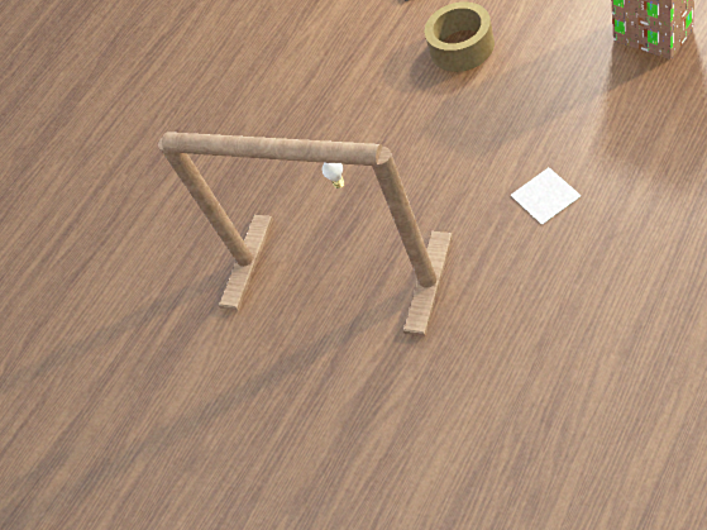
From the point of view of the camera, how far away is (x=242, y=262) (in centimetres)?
138.0

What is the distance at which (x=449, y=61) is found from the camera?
4.864 ft

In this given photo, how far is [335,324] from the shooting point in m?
1.309

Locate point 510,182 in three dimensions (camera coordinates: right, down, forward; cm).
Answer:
(22.3, -11.7, 135.8)

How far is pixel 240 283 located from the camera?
1.373m

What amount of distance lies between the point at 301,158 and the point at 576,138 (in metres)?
0.469

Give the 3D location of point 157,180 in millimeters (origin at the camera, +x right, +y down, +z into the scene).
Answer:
(-320, -138, 1546)

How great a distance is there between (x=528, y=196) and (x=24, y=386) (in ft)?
2.564

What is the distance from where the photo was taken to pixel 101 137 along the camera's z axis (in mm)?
1637

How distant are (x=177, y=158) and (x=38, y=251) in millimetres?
468

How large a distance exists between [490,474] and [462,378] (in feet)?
0.435

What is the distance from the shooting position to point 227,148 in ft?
3.708

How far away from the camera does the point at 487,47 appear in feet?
4.860

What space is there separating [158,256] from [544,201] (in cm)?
58.5

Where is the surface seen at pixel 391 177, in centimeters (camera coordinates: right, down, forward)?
(4.3, -10.0, 108.8)

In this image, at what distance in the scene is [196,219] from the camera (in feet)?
4.850

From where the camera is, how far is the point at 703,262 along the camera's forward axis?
47.78 inches
